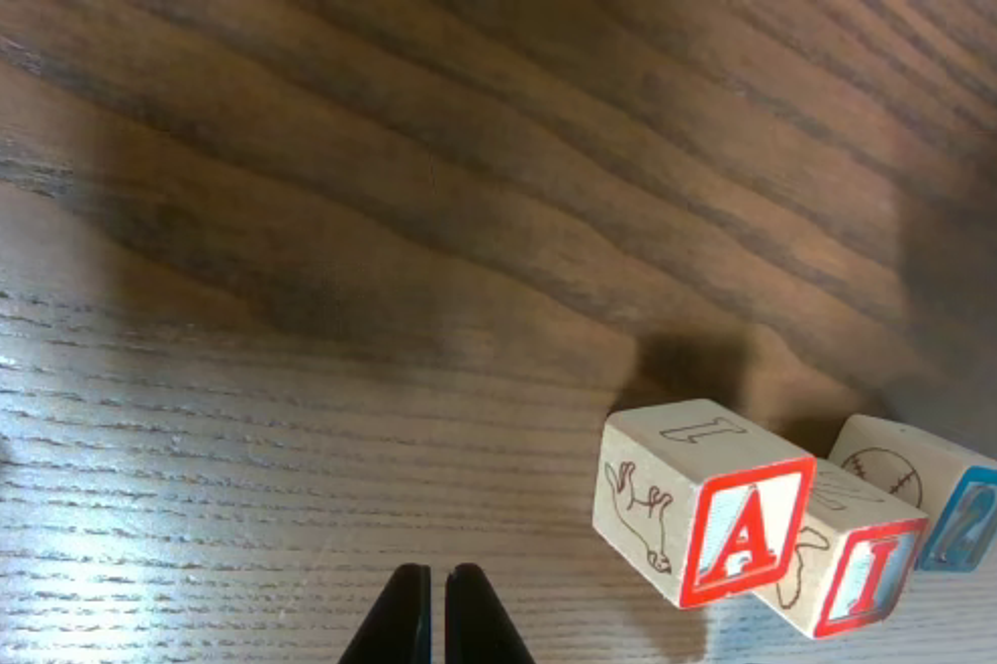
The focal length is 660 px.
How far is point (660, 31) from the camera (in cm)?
11.9
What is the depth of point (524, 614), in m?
0.16
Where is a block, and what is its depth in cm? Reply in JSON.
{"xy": [704, 478], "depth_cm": 12.0}
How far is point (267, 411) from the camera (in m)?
0.12
